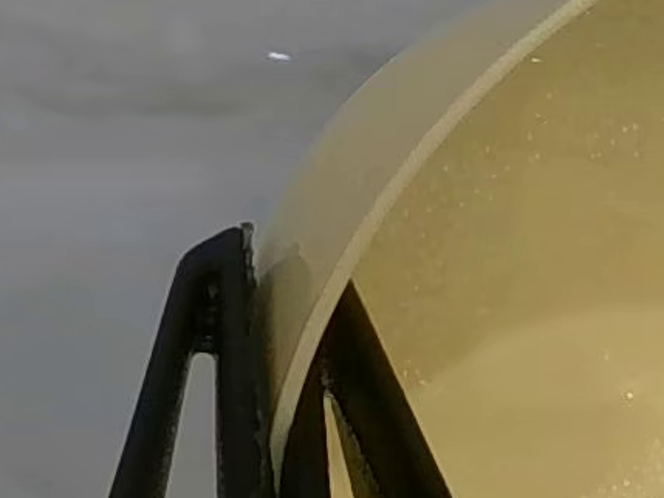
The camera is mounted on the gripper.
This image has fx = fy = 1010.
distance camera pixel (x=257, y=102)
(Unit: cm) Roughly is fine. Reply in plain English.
The estimated depth of pixel (x=257, y=102) from the camera is 40 cm.
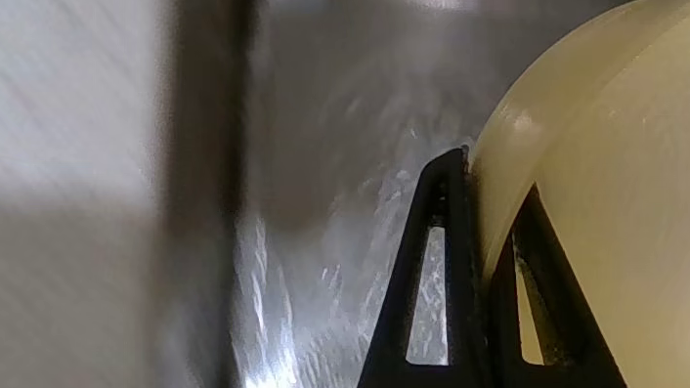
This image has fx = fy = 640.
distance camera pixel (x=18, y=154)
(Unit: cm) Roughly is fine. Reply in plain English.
The estimated depth of pixel (x=18, y=154) from the camera is 20 cm.
